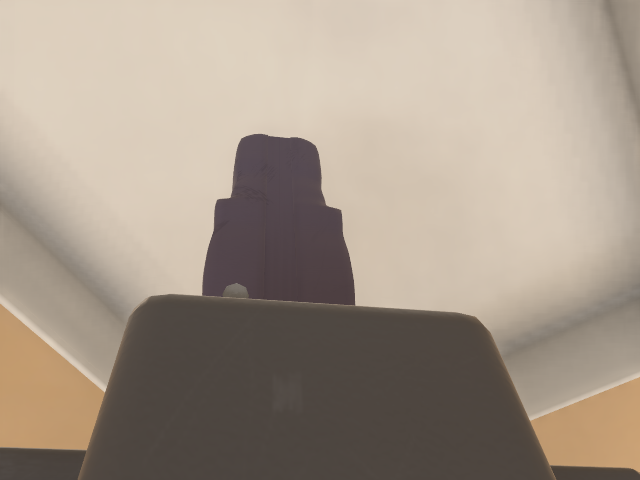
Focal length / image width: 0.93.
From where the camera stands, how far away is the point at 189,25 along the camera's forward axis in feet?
0.737

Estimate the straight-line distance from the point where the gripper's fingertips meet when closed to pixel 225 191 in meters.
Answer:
0.102

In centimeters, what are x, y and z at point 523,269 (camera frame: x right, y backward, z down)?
(10.2, -30.0, 1.5)

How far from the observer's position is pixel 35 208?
10.35 inches

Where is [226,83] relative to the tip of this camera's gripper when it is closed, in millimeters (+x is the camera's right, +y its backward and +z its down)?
(-25, -71, -41)

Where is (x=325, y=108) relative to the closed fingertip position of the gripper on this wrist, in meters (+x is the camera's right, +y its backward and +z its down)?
(0.014, -0.080, -0.033)

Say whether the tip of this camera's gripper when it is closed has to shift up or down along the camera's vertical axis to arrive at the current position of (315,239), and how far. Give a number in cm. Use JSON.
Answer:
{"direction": "down", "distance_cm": 2.1}

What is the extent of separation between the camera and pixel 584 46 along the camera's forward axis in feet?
0.785

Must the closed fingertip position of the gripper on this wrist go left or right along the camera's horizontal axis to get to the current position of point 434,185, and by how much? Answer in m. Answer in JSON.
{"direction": "right", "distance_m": 0.064}

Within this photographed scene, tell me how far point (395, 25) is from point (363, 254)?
107mm

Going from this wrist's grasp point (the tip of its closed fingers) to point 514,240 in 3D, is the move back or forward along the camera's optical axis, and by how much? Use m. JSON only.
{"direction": "forward", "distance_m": 0.123}

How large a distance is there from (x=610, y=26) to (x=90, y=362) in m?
0.254

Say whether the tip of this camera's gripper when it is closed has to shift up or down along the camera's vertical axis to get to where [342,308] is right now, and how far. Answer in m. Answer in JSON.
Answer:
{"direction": "down", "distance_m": 0.027}

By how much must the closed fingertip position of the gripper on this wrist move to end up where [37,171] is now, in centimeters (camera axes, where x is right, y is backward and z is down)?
(-10.7, -8.6, -0.8)

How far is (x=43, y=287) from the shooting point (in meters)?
0.255

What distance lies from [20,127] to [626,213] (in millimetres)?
273

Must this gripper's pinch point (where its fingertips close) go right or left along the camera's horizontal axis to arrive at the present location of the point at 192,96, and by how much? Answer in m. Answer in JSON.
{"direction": "left", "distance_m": 0.039}

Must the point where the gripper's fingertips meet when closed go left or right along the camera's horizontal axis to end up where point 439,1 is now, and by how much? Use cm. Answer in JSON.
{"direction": "right", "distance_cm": 5.7}

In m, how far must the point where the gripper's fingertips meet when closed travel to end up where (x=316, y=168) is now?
0.022

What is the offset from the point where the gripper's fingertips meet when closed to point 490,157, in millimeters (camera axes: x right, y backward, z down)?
(87, -97, -15)
